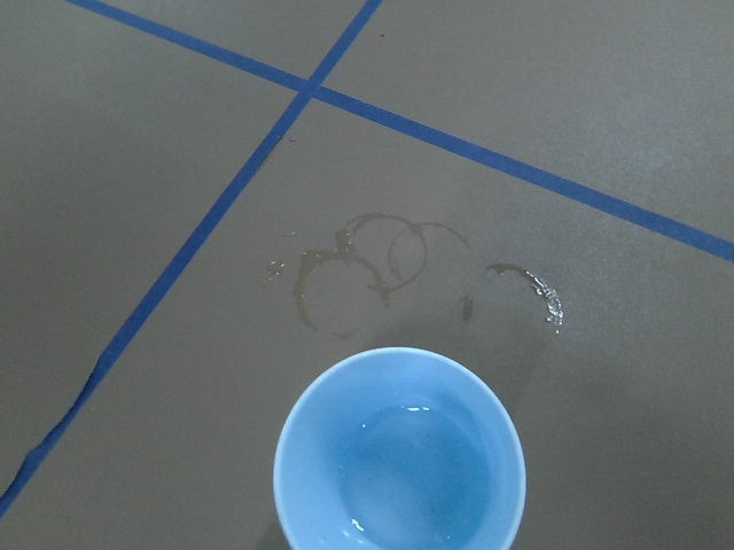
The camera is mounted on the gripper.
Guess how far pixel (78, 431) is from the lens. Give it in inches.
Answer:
10.6 in
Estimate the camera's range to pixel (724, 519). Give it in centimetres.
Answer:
21.8 cm
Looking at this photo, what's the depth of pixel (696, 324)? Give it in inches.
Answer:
9.8 in
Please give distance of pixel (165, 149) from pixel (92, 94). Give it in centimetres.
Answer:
7.9 cm
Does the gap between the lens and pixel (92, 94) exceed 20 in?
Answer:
no
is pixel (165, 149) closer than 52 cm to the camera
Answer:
yes
